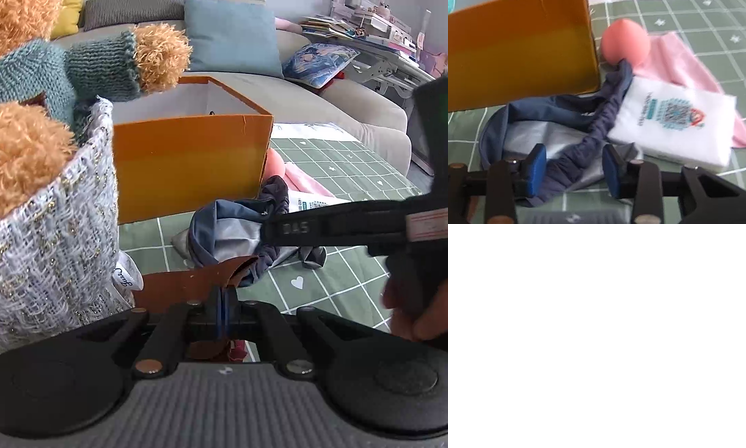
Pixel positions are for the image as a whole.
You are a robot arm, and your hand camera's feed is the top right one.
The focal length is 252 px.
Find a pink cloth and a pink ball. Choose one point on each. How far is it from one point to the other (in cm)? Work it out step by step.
Pink cloth: at (679, 63), depth ≈ 24.2 cm
Pink ball: at (624, 44), depth ≈ 23.5 cm
Gap across the image ≈ 6.2 cm
Depth gap = 24.2 − 23.5 = 0.7 cm
Distance = √(gap across the image² + depth gap²) = √(6.2² + 0.7²) = 6.2 cm
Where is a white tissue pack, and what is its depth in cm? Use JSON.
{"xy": [676, 123], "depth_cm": 18.3}
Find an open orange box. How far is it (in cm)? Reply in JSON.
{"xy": [485, 45], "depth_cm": 19.9}
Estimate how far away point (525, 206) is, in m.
0.174
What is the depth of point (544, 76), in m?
0.227
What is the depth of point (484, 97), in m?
0.246
